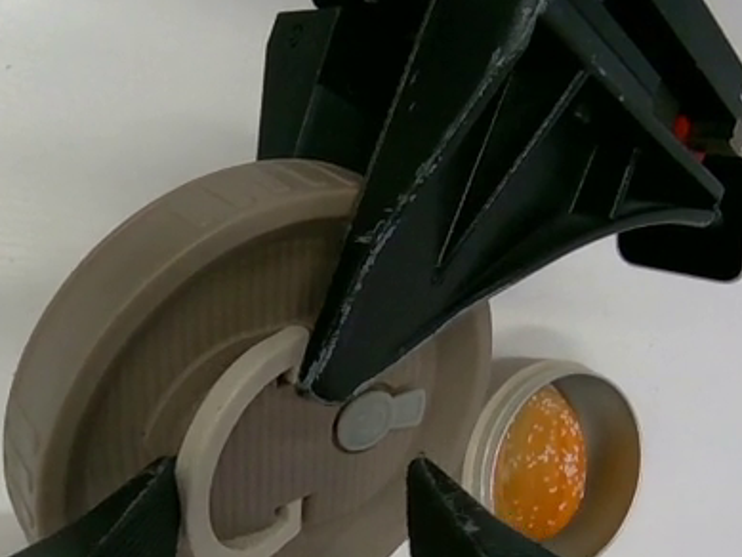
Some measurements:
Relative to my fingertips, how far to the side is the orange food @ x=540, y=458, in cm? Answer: For the orange food @ x=540, y=458: 12.5 centimeters right.
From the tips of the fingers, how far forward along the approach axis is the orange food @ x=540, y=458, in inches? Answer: 5.3 inches forward.
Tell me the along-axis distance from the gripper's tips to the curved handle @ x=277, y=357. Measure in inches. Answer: Estimated 0.6 inches.
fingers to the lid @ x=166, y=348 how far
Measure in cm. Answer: It's 3.6 centimeters.
